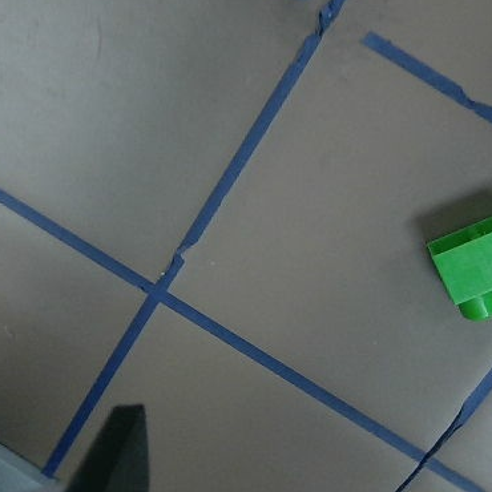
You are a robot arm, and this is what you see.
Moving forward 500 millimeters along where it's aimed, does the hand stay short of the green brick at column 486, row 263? no
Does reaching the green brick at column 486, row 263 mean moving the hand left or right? right
